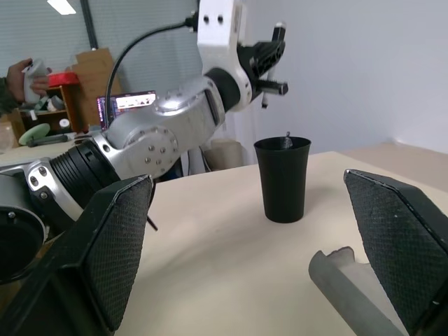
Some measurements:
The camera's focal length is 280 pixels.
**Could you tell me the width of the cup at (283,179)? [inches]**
2.6 inches

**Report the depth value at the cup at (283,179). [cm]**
38.9 centimeters

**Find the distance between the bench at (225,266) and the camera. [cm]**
33.0 centimeters

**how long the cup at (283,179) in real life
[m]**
0.134 meters

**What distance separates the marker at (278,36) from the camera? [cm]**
34.0 centimeters

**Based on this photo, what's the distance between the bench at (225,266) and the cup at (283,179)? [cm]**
14.4 centimeters

